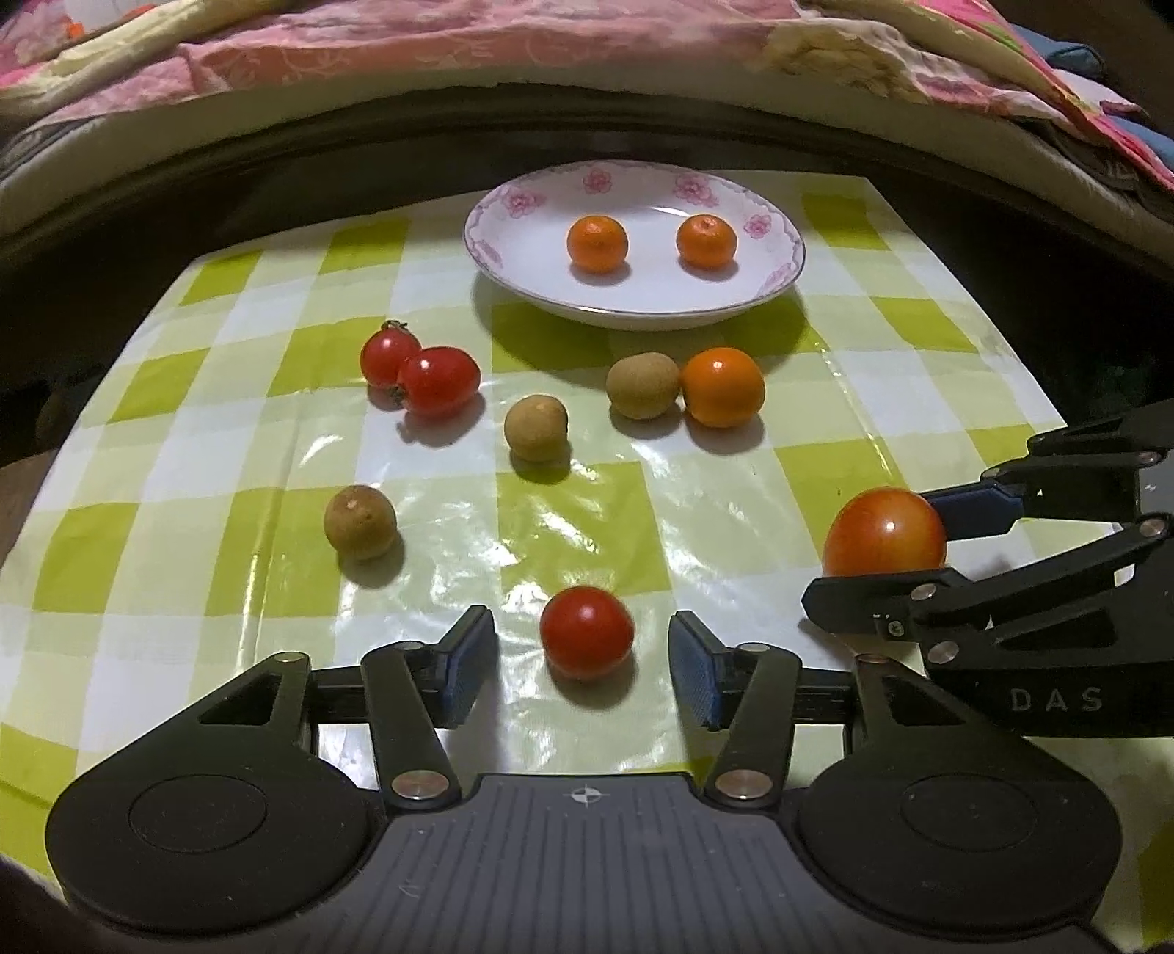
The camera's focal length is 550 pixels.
Distance of the large red tomato at <886, 531> relative to the floral plate at <515, 233>, in centimeters? Answer in a sentence.
The vector from the floral plate at <515, 233> to the large red tomato at <886, 531> has a length of 25.1 cm.
What's the distance to the floral plate from the camera position, in centimeters? Answer in a sentence.
The z-distance from the camera to the floral plate is 28.9 cm.
open gripper how much for the small red tomato at <585, 627>, in centimeters? Answer in a sentence.
The true width of the small red tomato at <585, 627> is 2.5 cm.
